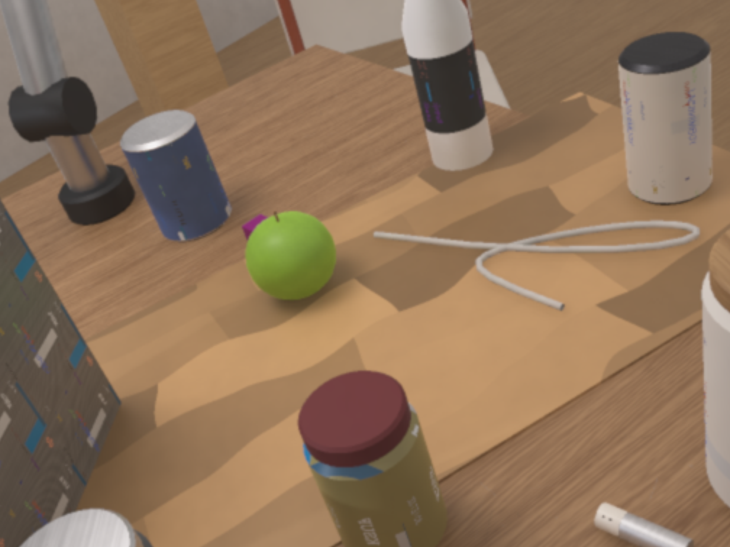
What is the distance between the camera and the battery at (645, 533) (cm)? 44 cm.
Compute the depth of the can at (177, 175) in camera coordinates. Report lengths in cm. 80 cm.
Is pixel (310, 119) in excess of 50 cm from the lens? Yes.
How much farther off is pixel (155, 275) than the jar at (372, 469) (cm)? 38 cm.
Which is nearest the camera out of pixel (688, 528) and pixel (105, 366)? Pixel (688, 528).
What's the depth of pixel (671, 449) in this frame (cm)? 50 cm.
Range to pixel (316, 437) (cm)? 43 cm.
